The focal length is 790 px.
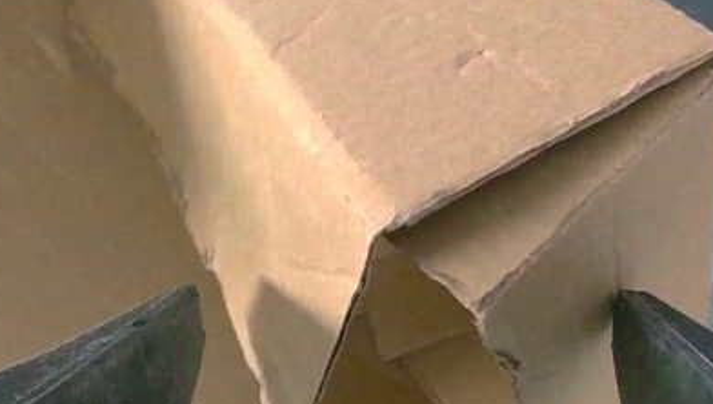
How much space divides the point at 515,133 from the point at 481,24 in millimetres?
29

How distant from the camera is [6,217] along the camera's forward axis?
0.820 feet

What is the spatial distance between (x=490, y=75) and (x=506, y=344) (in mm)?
47

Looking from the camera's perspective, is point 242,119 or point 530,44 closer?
point 530,44

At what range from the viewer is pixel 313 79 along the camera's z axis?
142mm

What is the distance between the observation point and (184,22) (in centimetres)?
17.7

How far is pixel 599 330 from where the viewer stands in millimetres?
142

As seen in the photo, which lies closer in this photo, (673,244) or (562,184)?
(562,184)

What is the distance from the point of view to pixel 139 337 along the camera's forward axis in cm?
12.0

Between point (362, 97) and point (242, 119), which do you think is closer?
point (362, 97)

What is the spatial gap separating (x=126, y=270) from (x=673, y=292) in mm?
191

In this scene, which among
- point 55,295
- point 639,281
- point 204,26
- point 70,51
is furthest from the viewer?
point 55,295

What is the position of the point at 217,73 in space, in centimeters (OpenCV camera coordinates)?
(-2.8, -2.7, 16.8)

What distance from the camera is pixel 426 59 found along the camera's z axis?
0.142 meters

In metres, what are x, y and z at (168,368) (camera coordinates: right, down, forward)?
(-0.030, 0.027, 0.132)

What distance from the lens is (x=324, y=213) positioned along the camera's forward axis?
136 mm

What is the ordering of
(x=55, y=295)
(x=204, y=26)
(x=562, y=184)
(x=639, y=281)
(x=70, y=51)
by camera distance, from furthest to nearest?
(x=55, y=295) > (x=70, y=51) > (x=204, y=26) > (x=639, y=281) > (x=562, y=184)

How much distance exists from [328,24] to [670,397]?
0.298ft

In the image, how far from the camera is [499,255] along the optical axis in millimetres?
119

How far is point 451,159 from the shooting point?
0.413 ft

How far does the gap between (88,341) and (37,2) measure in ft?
0.505

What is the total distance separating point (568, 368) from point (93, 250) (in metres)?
0.182

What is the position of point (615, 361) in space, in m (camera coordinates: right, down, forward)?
(0.047, 0.029, 0.139)
